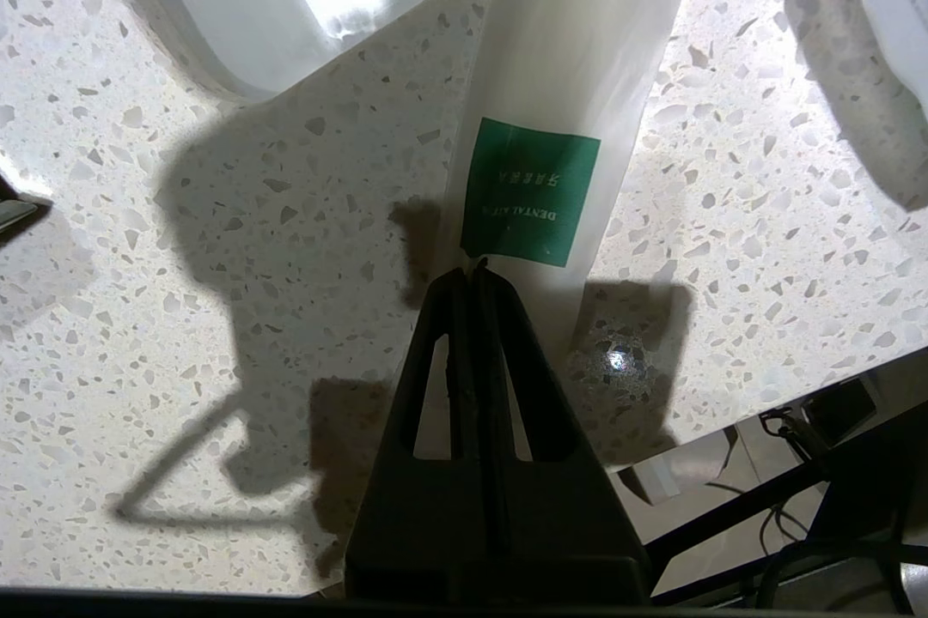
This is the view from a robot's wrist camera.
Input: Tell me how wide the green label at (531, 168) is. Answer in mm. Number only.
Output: 26
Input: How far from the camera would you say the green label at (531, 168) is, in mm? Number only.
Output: 118
